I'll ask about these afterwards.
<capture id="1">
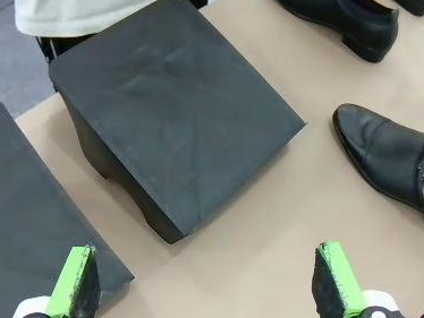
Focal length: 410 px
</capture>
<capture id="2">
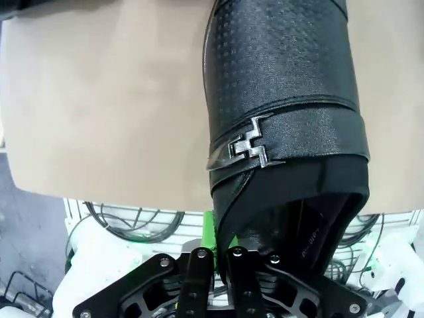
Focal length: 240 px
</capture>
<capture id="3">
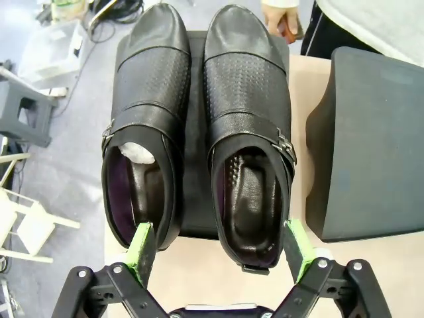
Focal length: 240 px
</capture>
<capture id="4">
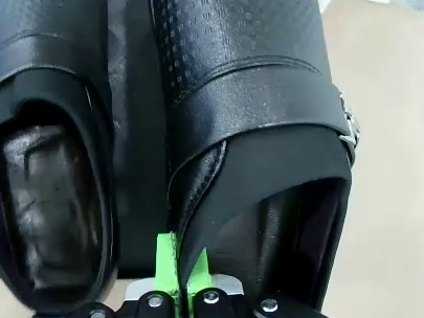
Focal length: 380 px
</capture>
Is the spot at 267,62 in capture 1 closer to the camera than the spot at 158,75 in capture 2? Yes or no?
no
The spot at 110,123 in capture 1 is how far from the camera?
17.2 inches
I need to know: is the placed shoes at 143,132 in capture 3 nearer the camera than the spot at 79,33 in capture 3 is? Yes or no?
yes
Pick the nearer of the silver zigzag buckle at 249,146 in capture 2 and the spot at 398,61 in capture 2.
the silver zigzag buckle at 249,146 in capture 2
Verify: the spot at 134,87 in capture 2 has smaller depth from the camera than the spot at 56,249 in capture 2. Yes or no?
yes
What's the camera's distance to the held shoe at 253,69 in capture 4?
4.5 inches
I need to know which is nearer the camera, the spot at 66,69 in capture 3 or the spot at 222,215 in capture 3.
the spot at 222,215 in capture 3
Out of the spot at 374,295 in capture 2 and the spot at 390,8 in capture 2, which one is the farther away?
the spot at 374,295 in capture 2
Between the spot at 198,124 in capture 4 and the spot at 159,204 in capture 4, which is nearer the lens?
the spot at 198,124 in capture 4
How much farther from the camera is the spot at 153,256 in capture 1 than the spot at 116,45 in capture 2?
7.2 inches
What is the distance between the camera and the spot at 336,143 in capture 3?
10.4 inches
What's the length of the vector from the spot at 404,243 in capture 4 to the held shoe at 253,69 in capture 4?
14.0 inches
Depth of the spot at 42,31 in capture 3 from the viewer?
51.9 inches
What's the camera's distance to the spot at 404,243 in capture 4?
14.9 inches
